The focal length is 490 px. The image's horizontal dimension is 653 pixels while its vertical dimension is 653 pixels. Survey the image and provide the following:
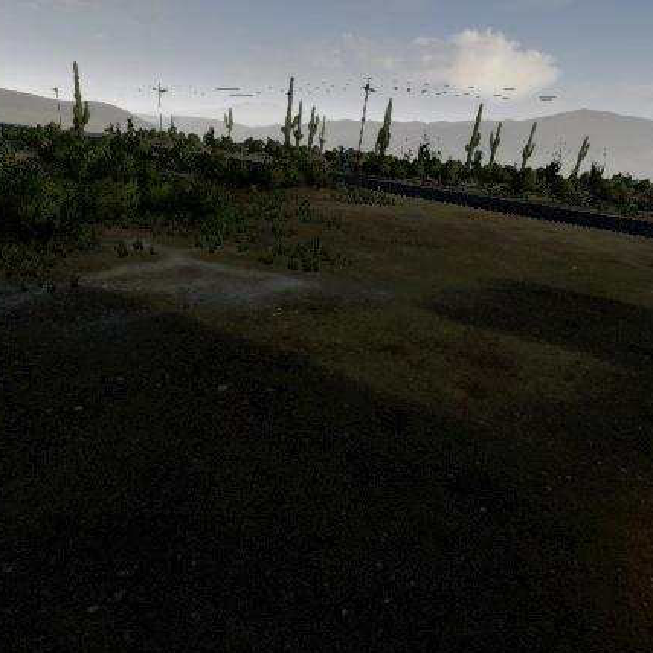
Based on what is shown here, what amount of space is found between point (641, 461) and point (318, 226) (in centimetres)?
1729

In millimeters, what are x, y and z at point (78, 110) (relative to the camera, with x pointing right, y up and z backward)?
(-24222, 20933, -48084)

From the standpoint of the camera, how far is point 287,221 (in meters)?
22.5

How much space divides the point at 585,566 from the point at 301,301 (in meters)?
8.28

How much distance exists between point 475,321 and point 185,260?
28.5 ft

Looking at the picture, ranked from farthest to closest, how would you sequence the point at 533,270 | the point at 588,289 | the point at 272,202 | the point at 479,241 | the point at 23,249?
the point at 272,202 > the point at 479,241 > the point at 533,270 > the point at 588,289 > the point at 23,249

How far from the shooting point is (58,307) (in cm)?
996

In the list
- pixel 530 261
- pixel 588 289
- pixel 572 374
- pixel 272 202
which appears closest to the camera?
pixel 572 374

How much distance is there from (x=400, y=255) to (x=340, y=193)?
52.7 ft

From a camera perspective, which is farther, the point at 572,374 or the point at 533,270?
the point at 533,270

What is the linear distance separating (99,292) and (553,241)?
63.4 feet

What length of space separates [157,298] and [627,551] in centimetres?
980

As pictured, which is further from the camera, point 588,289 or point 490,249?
point 490,249

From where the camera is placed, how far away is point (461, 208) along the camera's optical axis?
31.1 m

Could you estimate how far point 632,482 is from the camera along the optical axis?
5999 mm

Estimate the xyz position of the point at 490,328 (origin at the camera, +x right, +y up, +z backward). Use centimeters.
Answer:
(358, -8, -1098)

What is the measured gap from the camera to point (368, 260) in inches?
661

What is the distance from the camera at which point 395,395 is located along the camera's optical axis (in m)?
7.69

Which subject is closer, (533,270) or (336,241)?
(533,270)

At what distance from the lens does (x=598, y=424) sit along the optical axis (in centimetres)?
742

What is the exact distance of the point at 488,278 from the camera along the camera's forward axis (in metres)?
15.7

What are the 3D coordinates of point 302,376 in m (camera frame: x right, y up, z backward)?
(-0.40, -0.83, -7.99)

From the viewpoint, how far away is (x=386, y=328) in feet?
34.4
